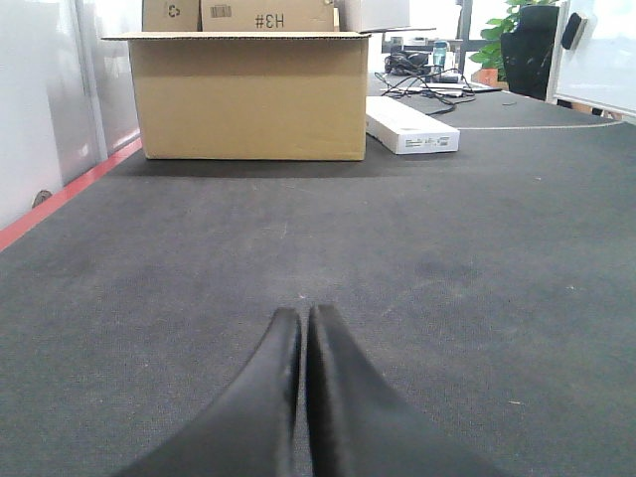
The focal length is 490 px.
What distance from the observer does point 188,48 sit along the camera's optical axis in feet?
3.010

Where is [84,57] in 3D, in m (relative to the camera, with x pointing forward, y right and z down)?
(1.010, -0.461, -0.327)

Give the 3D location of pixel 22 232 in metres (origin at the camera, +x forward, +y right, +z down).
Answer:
(0.666, -0.389, 0.021)

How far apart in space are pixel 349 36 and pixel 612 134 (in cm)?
78.4

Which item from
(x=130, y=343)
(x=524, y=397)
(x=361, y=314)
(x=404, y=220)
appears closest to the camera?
(x=524, y=397)

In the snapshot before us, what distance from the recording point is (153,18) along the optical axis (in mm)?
962

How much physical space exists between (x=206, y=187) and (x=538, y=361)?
1.964 feet

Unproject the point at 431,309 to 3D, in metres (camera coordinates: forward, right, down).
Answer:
(0.471, 0.117, 0.089)

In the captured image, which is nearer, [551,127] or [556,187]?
[556,187]

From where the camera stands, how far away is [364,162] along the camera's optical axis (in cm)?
99.3

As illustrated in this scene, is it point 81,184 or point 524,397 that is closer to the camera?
point 524,397

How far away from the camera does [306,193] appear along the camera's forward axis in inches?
31.97

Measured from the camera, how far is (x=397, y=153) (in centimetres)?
105.2

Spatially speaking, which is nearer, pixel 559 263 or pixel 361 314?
pixel 361 314

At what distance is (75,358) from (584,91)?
1704 millimetres

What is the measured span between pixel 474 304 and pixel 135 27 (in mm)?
1219

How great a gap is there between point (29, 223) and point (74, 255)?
6.33 inches

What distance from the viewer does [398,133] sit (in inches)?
41.21

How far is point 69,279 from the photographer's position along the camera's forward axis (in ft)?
1.748

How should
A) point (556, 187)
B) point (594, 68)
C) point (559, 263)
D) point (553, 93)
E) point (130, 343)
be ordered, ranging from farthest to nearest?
1. point (553, 93)
2. point (594, 68)
3. point (556, 187)
4. point (559, 263)
5. point (130, 343)

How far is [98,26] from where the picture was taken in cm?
108.6

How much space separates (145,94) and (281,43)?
0.286 metres

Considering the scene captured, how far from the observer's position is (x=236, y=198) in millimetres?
786
